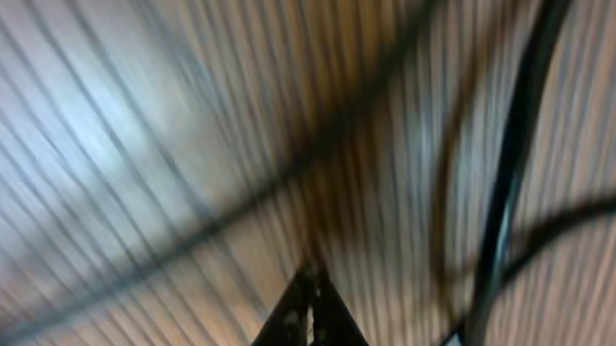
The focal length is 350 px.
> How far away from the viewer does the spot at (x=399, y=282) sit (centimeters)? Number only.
9.6
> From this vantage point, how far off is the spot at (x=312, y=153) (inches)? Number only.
3.1
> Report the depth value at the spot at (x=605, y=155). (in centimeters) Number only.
7.8
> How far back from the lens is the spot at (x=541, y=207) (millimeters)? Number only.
84
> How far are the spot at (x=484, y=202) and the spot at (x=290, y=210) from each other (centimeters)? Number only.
4.6
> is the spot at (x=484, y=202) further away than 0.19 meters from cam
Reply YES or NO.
NO
